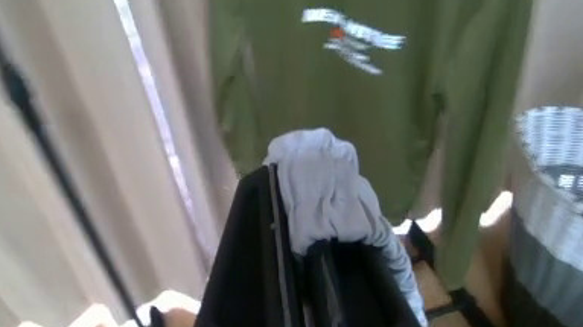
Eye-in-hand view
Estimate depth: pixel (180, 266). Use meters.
1.249 meters
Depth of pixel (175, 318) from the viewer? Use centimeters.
133.8 centimeters
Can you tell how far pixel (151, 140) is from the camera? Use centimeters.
95.9 centimeters
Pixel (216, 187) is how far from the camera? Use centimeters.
109.4 centimeters
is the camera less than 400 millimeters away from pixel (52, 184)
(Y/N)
N
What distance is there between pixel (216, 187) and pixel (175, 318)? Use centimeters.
47.3 centimeters
